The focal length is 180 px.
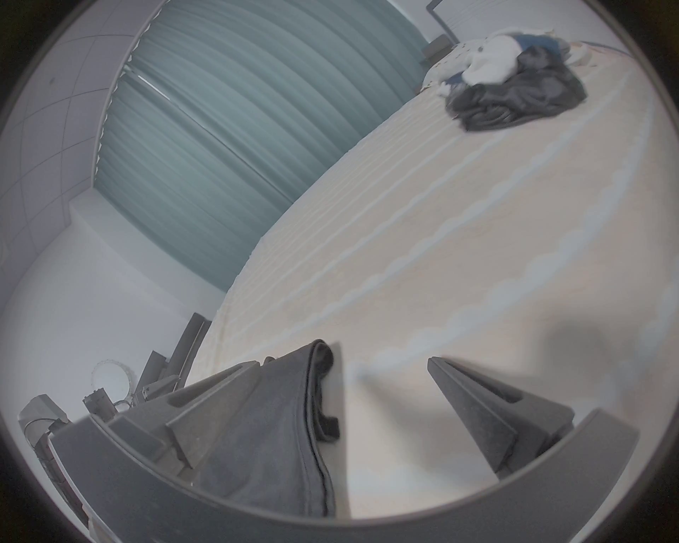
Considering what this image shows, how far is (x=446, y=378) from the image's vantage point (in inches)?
2.71

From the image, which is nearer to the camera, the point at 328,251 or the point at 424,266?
the point at 424,266

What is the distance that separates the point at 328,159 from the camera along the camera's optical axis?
130.8 cm

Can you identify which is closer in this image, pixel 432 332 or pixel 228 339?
pixel 432 332

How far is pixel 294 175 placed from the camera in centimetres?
138.2

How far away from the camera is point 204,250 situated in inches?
71.36

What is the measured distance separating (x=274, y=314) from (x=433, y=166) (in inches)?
13.24

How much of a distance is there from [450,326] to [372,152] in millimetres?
578

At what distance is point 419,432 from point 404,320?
0.242 feet

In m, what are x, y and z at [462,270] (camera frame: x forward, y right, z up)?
(0.113, 0.086, 0.001)

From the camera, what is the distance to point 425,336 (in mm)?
107

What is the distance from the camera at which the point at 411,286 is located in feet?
0.45

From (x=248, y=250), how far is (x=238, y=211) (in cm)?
44.9

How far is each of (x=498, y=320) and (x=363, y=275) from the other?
13.0cm

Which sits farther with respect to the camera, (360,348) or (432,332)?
(360,348)

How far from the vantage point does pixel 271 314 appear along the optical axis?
1.020 ft

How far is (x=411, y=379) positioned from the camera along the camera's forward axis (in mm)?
97

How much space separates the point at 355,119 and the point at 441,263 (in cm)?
148.4

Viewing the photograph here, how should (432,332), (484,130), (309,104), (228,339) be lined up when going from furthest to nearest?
1. (309,104)
2. (228,339)
3. (484,130)
4. (432,332)

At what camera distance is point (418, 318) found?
11.9 centimetres

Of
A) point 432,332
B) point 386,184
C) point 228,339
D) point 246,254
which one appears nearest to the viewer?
point 432,332

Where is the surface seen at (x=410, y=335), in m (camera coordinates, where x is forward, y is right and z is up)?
(0.116, 0.048, -0.043)

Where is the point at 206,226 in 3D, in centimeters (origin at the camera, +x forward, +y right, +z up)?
(162.3, -138.0, 47.6)
